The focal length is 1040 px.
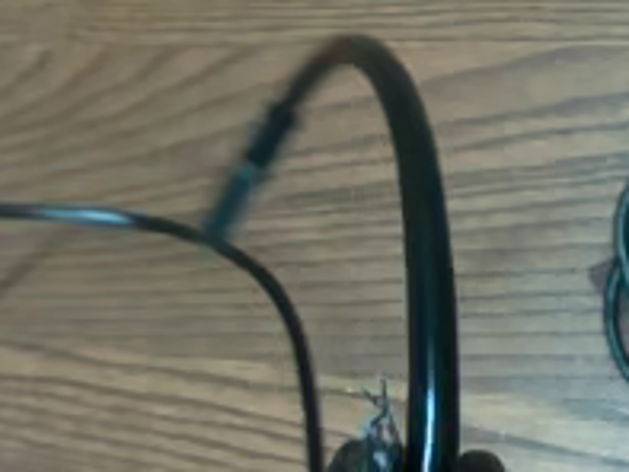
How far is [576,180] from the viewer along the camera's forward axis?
1.106 ft

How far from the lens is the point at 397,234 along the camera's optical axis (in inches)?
14.24

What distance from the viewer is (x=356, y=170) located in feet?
1.226

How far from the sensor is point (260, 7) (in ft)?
1.332

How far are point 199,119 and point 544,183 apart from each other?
0.460ft

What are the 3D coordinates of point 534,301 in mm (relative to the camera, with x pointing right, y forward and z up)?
(72, 336, -21)

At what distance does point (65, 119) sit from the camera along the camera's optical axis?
436 mm

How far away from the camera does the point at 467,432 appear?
0.337 meters

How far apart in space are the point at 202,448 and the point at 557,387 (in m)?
0.128

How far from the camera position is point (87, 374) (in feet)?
1.329

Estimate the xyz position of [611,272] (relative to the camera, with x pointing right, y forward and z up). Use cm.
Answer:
(9.0, 30.9, -1.1)

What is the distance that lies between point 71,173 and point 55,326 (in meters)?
0.061

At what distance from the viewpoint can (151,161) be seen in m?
0.413

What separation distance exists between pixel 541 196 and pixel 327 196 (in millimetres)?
79

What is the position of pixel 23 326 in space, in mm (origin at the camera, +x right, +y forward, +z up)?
(-110, 422, -34)

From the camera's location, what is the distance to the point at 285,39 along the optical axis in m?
0.398
